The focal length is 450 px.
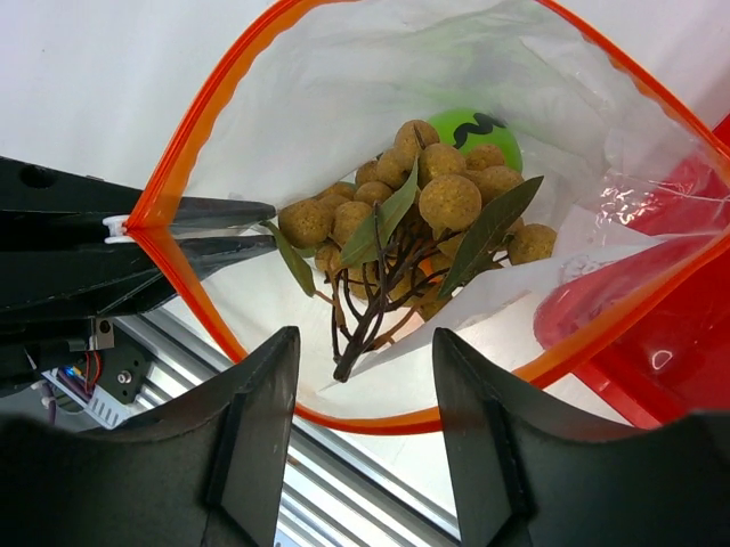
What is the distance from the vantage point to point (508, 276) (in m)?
0.176

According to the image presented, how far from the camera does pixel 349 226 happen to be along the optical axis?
192 millimetres

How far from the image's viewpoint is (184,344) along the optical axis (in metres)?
0.461

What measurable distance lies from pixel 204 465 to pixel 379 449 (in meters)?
0.363

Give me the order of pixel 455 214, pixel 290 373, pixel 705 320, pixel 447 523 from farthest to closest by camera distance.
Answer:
pixel 447 523 > pixel 705 320 > pixel 455 214 > pixel 290 373

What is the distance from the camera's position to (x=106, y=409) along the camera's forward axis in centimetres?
50.2

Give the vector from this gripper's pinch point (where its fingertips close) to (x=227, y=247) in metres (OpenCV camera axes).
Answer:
(-0.054, -0.031, 0.026)

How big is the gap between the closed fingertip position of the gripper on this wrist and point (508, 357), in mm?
241

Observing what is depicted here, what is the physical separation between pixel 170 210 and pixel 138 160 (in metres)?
0.349

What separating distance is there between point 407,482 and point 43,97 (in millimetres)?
551

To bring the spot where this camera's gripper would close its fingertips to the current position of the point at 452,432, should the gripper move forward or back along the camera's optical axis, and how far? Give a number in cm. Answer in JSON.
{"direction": "back", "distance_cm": 3.8}

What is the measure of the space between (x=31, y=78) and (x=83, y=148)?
105 mm

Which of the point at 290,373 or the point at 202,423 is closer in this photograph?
the point at 202,423

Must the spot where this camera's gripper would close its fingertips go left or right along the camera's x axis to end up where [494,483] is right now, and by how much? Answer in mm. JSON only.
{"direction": "right", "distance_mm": 23}

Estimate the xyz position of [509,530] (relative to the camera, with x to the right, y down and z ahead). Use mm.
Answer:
(23, 41, 72)

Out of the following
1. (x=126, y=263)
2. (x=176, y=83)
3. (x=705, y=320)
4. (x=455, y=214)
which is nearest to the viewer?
(x=126, y=263)

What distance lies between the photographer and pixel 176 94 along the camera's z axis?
42.8cm

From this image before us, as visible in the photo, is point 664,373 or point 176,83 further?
point 176,83

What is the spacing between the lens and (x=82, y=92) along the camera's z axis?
46.4cm

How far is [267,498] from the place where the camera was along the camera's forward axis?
0.329 ft

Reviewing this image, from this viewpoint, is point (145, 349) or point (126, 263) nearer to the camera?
point (126, 263)

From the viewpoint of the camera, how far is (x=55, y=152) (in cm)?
48.5

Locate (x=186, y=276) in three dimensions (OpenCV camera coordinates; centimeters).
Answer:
(-6.4, -0.1, 15.5)

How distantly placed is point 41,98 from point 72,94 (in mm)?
45

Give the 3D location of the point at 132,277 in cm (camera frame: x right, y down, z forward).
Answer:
(-9.2, 0.0, 17.2)

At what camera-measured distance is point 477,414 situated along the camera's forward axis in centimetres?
8.7

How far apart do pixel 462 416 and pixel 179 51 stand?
453 mm
